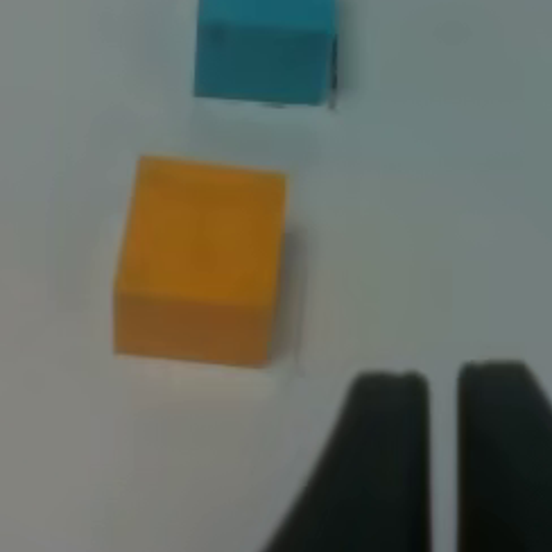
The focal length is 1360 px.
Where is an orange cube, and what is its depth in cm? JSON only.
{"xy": [195, 281], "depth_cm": 34.6}
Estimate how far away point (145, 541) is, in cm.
34.3
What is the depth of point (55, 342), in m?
0.371
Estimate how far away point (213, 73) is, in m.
0.413
